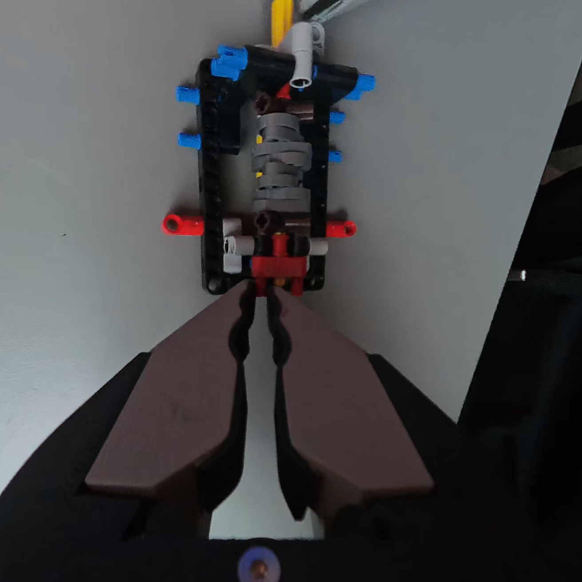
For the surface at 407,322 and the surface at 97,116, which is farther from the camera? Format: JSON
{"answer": "surface at 407,322"}
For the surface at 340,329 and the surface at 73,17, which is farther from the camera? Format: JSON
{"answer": "surface at 340,329"}
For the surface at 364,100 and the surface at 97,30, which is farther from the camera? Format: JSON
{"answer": "surface at 364,100"}
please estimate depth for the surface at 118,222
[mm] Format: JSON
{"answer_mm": 139}
